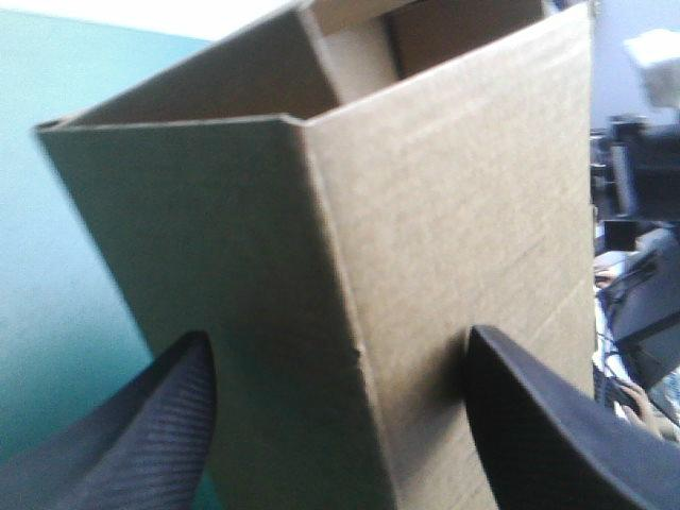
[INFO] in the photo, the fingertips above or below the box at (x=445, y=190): below
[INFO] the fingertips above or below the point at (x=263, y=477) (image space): above
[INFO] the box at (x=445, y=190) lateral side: right
